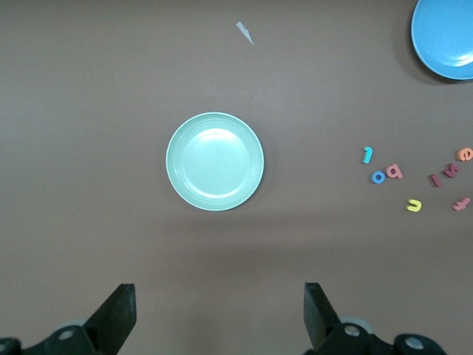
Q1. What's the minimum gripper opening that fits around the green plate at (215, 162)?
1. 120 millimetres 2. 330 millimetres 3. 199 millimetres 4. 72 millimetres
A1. 3. 199 millimetres

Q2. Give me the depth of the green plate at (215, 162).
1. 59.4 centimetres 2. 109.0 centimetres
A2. 1. 59.4 centimetres

